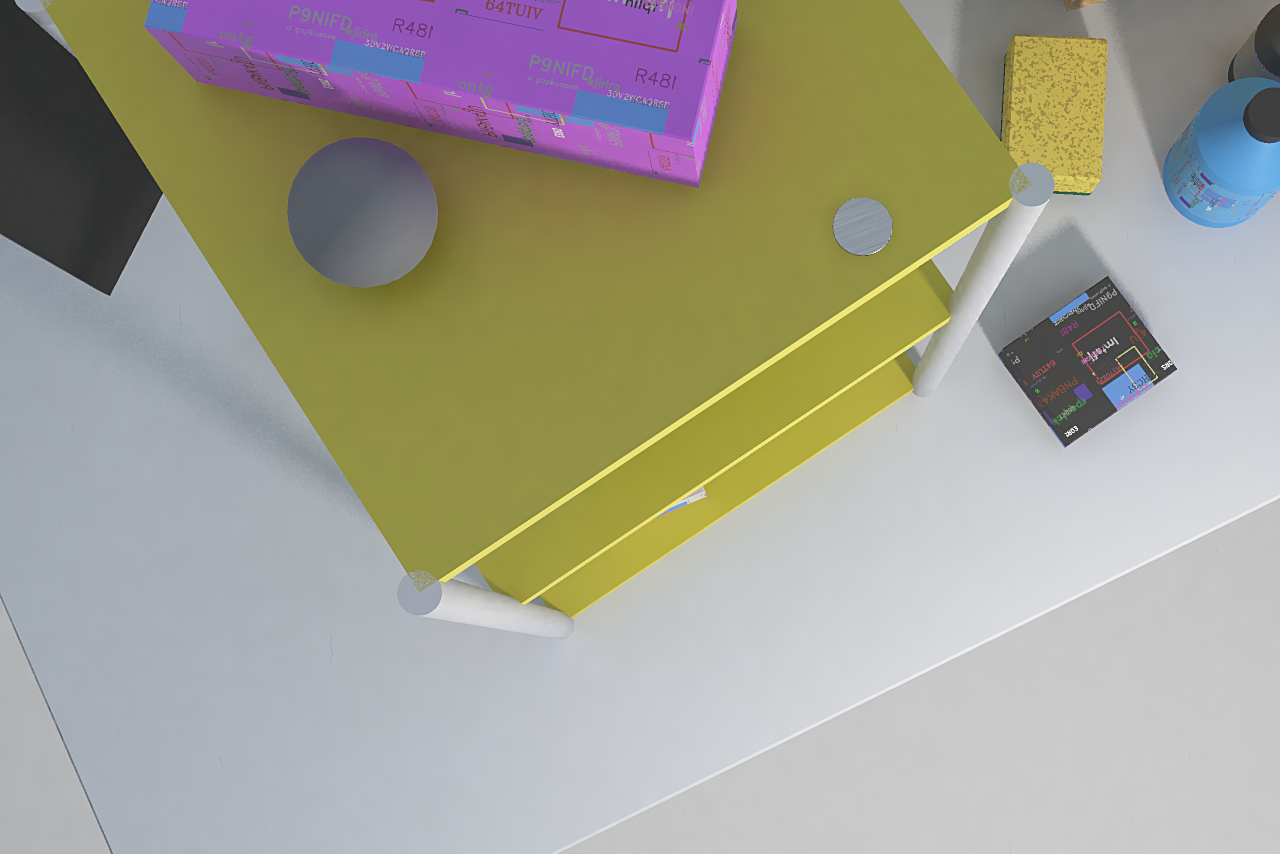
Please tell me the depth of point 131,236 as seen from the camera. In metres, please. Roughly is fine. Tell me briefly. About 1.2m.
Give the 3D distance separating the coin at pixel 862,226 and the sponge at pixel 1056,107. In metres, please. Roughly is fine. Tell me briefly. Around 0.5m.
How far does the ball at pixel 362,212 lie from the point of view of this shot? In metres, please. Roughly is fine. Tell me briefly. It's 0.7m away.
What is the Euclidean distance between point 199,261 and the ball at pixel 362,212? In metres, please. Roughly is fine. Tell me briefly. Straight line: 0.6m.
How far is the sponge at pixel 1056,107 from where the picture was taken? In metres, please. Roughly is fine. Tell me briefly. Roughly 1.2m.
